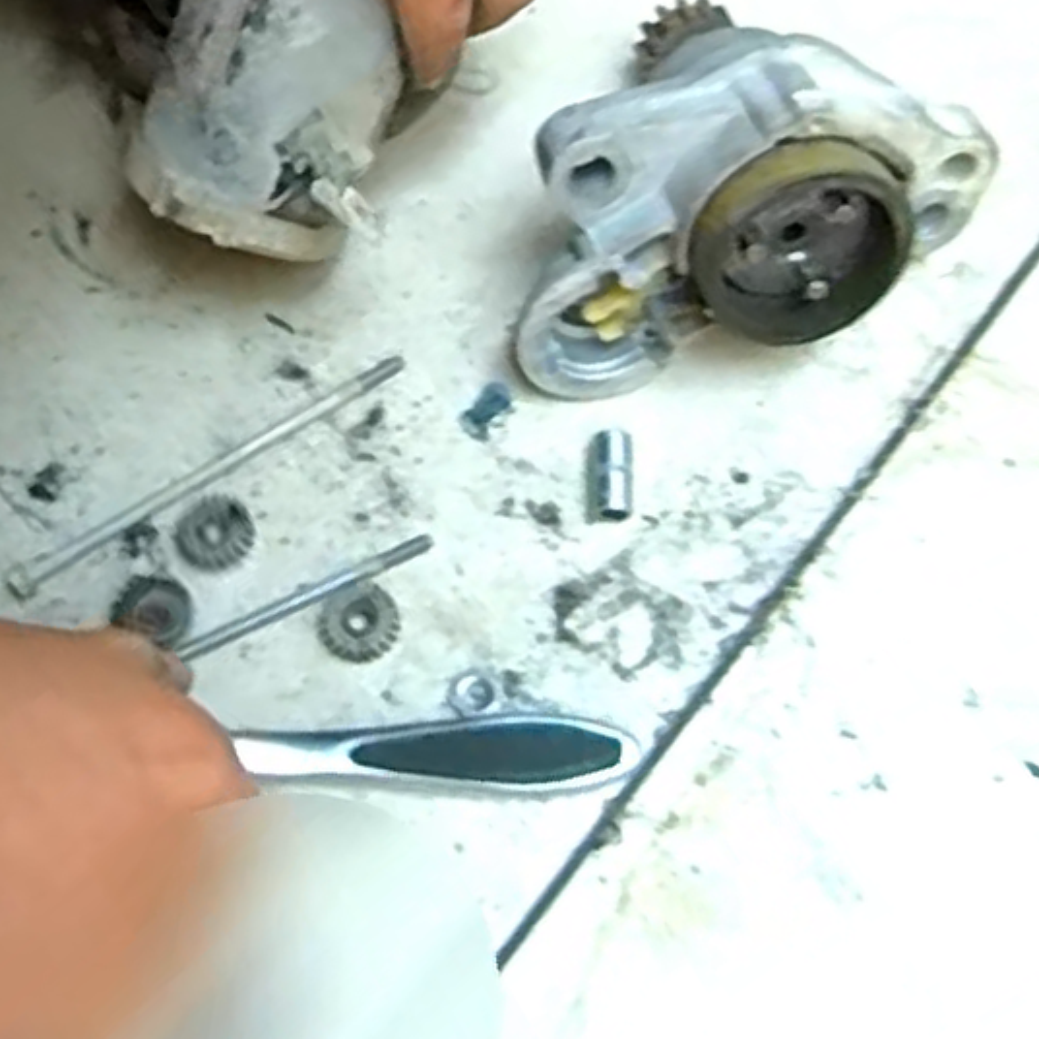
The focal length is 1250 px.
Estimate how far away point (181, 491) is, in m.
0.366
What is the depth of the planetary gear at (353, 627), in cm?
34.8
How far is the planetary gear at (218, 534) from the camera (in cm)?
35.7
